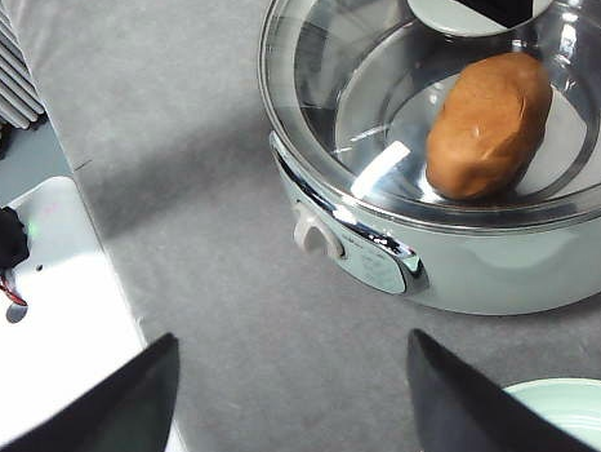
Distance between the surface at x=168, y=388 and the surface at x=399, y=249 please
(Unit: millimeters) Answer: 189 mm.
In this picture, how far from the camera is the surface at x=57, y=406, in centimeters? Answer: 42.0 cm.
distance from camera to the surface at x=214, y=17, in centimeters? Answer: 54.7 cm.
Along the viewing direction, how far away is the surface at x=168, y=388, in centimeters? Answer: 11.3 cm.
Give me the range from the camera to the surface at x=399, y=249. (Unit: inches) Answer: 11.3 in.
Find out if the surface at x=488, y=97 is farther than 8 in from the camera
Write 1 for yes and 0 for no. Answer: 1
